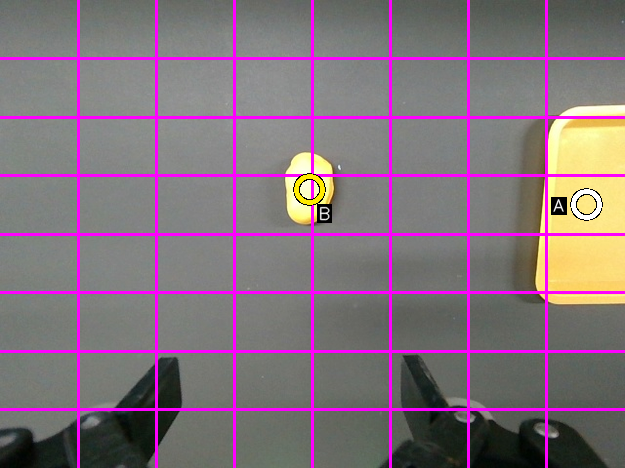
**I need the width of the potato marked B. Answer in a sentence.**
In reality, the potato marked B is 6.2 centimeters wide.

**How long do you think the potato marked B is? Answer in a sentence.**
Lengthwise, the potato marked B comes in at around 9.2 centimeters.

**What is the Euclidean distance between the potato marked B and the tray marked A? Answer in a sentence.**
The actual distance between the potato marked B and the tray marked A is close to 38.2 centimeters.

